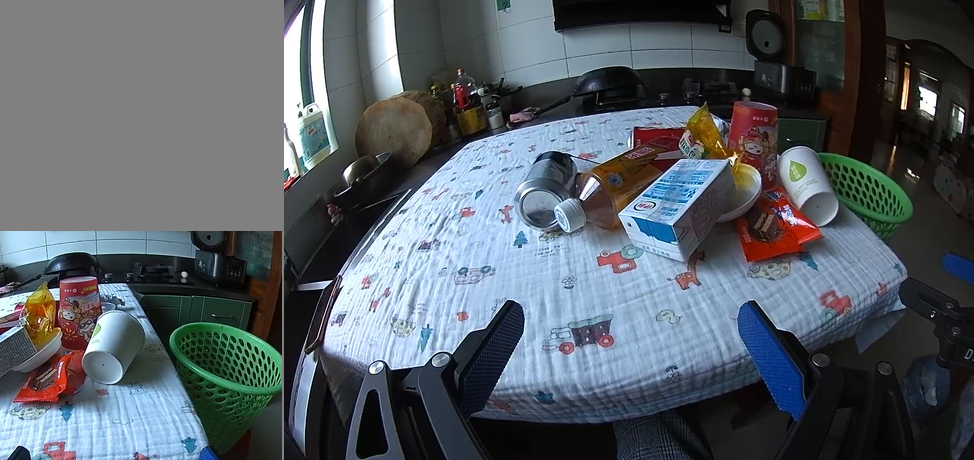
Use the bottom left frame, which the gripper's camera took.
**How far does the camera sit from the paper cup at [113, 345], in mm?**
239 millimetres

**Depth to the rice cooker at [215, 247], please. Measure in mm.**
1248 millimetres

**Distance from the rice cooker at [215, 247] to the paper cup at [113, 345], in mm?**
1335 millimetres

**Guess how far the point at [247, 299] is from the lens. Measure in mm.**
1038 millimetres

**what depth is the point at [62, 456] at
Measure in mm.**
159 millimetres

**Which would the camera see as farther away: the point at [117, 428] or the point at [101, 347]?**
the point at [101, 347]

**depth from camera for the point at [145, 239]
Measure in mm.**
1297 millimetres

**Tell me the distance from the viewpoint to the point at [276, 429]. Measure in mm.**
1144 millimetres

